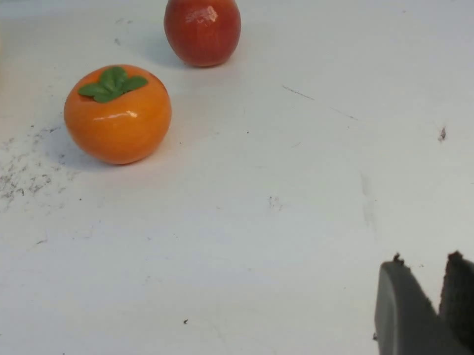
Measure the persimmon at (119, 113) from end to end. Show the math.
Physical size ~ 8.0 cm
Edge pixels: (72, 89), (164, 136)
Apparent size = sqrt((164 - 72)**2 + (136 - 89)**2) = 103 px
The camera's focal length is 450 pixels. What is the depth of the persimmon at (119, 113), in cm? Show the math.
Depth = focal length * physical size / apparent size = 450 * 8.0 / 103 = 35.0 cm
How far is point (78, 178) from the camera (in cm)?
36.4
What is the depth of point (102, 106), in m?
0.334
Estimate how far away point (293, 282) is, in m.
0.270
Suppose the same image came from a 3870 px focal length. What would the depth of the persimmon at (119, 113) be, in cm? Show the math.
Depth = focal length * physical size / apparent size = 3870 * 8.0 / 103 = 300.6 cm
